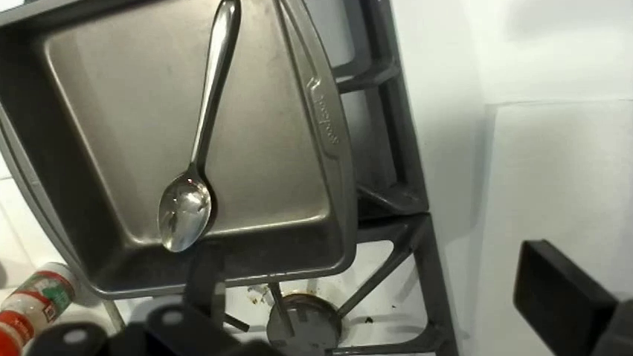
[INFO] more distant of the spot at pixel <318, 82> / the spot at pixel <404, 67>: The spot at pixel <404, 67>
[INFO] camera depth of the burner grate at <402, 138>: 40.4 centimeters
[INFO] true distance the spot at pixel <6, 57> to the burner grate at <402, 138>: 28.8 centimeters
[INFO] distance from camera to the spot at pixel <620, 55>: 36.1 centimeters
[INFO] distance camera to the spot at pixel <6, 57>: 37.1 centimeters
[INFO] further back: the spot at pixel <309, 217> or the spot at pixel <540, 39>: The spot at pixel <309, 217>
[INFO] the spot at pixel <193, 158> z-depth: 41.5 centimeters
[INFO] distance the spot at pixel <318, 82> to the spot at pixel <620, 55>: 19.3 centimeters
